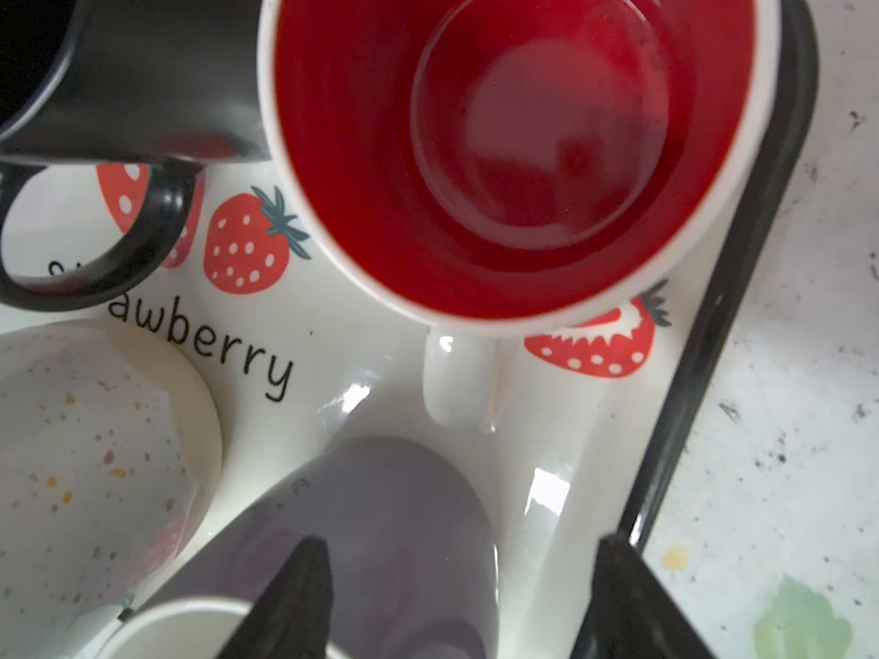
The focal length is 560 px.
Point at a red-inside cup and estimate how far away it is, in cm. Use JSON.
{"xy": [602, 45], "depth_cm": 15.3}
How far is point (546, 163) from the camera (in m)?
0.162
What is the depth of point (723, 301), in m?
0.149
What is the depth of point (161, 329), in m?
0.210
